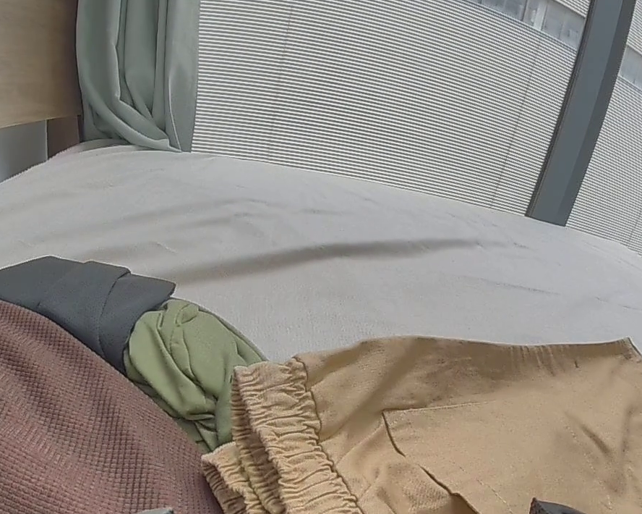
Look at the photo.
> How far away does point (488, 388) sit from the point where this was shot?
[1] 37.1 centimeters
[2] 16.6 centimeters
[3] 55.4 centimeters
[4] 24.8 centimeters
[4] 24.8 centimeters
> Any idea how far point (202, 158) is from point (356, 79)?
[1] 101.7 centimeters
[2] 199.6 centimeters
[3] 51.8 centimeters
[3] 51.8 centimeters
> Looking at this photo, what's the depth of point (66, 127)?
[1] 90.5 centimeters
[2] 162.0 centimeters
[1] 90.5 centimeters
> Which is farther from the spot the photo was taken from, point (202, 158) or point (421, 136)?
[1] point (202, 158)
[2] point (421, 136)
[2] point (421, 136)
> Estimate the distance that separates point (66, 127) and point (628, 356).
[1] 212.6 centimeters
[2] 128.3 centimeters
[2] 128.3 centimeters
> Order point (356, 79) and point (156, 316) by distance to the camera: which is closest?
[1] point (156, 316)
[2] point (356, 79)
[1] point (156, 316)
